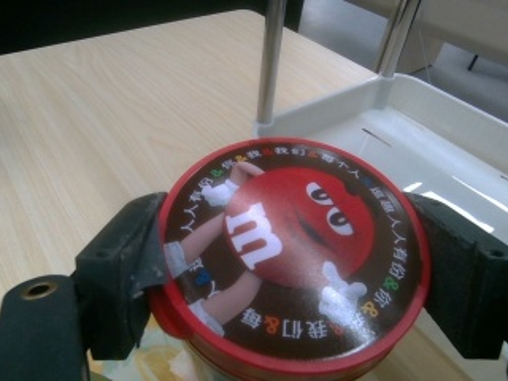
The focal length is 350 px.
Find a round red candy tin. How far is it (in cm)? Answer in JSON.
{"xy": [291, 297], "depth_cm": 7.2}
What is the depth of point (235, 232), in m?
0.081
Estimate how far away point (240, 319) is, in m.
0.069
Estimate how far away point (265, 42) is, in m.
0.230
